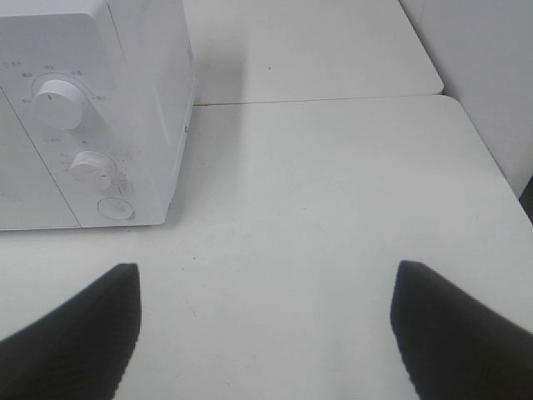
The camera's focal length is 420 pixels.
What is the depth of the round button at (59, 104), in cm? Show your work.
Physical size: about 4.0 cm
Endpoints: (49, 126), (70, 83)
Apparent size = sqrt((70 - 49)^2 + (126 - 83)^2) = 48 px
Distance = focal length * physical size / apparent size = 420 * 4.0 / 48 = 35.0 cm
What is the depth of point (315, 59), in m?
0.719
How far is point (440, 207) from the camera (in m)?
0.487
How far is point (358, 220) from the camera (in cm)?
47.5
